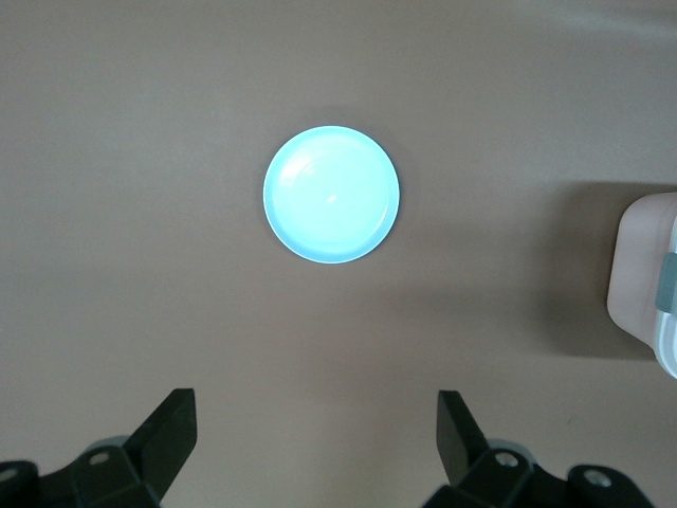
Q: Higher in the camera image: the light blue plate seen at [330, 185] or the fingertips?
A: the light blue plate seen at [330, 185]
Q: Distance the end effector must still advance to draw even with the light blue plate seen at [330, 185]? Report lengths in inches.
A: about 16.5 inches
